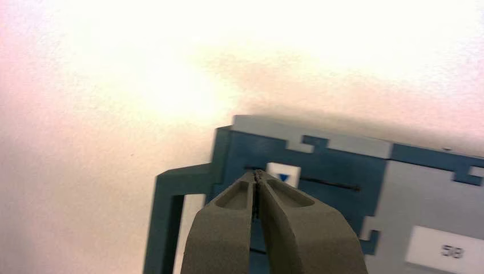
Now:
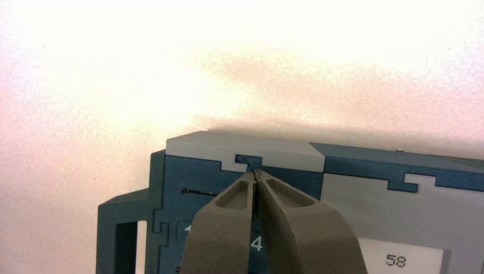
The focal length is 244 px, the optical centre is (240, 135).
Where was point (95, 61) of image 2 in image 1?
[144, 37]
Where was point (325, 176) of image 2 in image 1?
[390, 163]
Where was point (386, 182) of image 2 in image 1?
[451, 173]
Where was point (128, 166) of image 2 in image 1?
[167, 144]
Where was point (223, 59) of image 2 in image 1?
[275, 46]
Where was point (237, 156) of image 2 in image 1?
[304, 136]
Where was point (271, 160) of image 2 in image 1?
[338, 143]
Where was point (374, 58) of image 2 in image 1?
[426, 57]
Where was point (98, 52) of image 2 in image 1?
[148, 28]
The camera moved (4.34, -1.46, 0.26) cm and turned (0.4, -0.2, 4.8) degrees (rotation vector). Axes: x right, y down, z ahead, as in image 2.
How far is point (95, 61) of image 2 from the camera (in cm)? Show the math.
Same point in image 1: (144, 37)
Lens distortion: small
Without the rotation = (144, 37) rotated by (-0.4, 0.2, -4.8) degrees = (137, 47)
Disparity in x = 137 - 95 = 42 px
Pixels from centre = 137 - 240 = -103 px
Depth = (focal length * move right - pixels from centre * move ahead) / disparity = (244 * 4.34 - (-103) * 0.26) / 42 = (1058.96 - (-26.78)) / 42 = 1085.74 / 42 = 25.9 cm
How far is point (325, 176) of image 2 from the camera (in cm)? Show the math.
Same point in image 1: (390, 163)
Lens distortion: small
Without the rotation = (390, 163) rotated by (-0.4, 0.2, -4.8) degrees = (393, 152)
Disparity in x = 393 - 325 = 68 px
Pixels from centre = 393 - 240 = 153 px
Depth = (focal length * move right - pixels from centre * move ahead) / disparity = (244 * 4.34 - 153 * 0.26) / 68 = (1058.96 - 39.78) / 68 = 1019.18 / 68 = 15.0 cm
